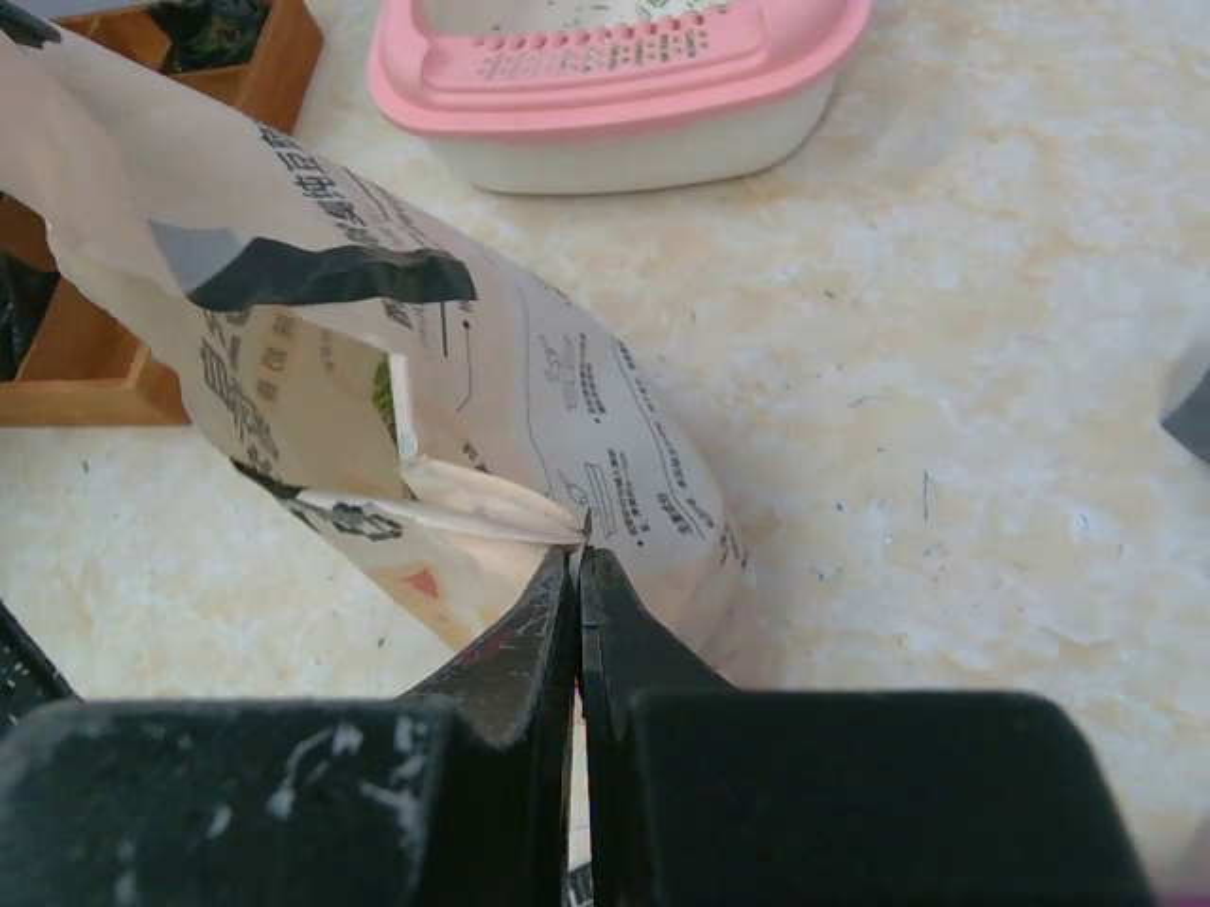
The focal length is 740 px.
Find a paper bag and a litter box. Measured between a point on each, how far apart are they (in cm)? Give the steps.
Paper bag: pixel (312, 354), depth ≈ 15.7 cm
Litter box: pixel (535, 95), depth ≈ 37.6 cm
Difference in the image plane ≈ 16.6 cm
Depth difference = 37.6 - 15.7 = 21.9 cm
Total distance = √(difference in the image plane² + depth difference²) = √(16.6² + 21.9²) = 27.5 cm
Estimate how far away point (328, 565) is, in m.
0.395
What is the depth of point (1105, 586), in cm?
31.0
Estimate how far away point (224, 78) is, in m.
0.517
